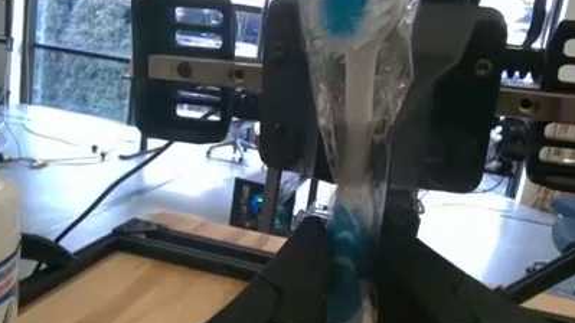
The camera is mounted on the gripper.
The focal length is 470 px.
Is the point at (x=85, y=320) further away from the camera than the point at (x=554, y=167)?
Yes
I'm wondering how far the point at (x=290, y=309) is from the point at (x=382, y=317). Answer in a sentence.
My estimate is 0.033 m.
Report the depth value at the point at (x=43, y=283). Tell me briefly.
Depth: 0.547 m.
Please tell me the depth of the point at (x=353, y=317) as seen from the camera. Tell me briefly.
0.097 m.
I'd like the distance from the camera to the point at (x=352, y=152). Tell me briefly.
Maybe 0.091 m.
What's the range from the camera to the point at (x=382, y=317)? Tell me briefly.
Estimated at 0.090 m.
